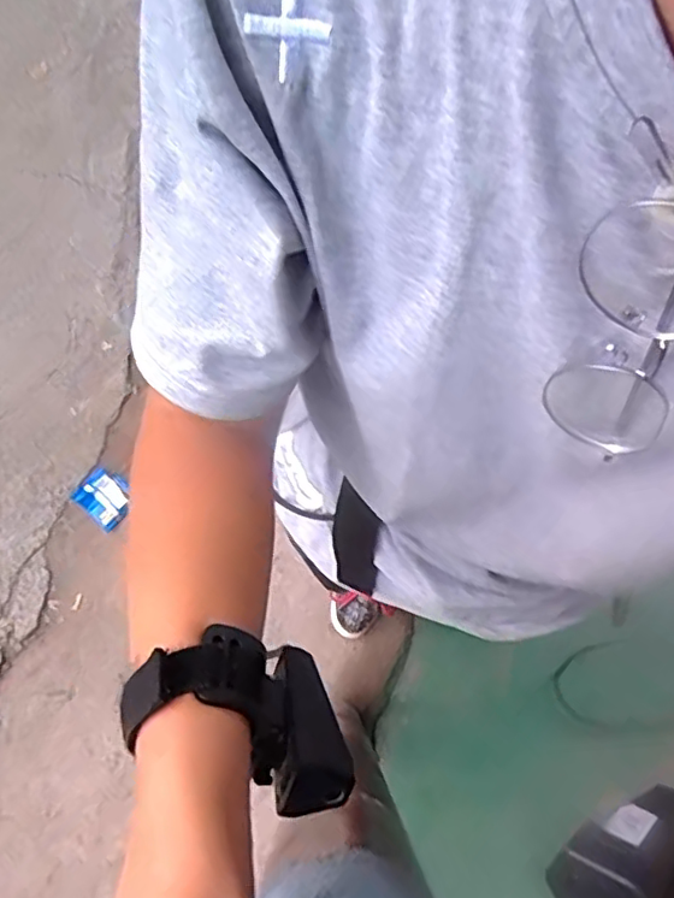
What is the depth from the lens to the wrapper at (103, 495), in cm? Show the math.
Opposite edges: (85, 477), (125, 516)
True size across the line of sight ≈ 13.2 cm
Apparent size = √((125 - 85)² + (516 - 477)²) = 56 px
Focal length ≈ 690 px
Depth = focal length × true size / apparent size = 690 × 13.2 / 56 = 162.6 cm
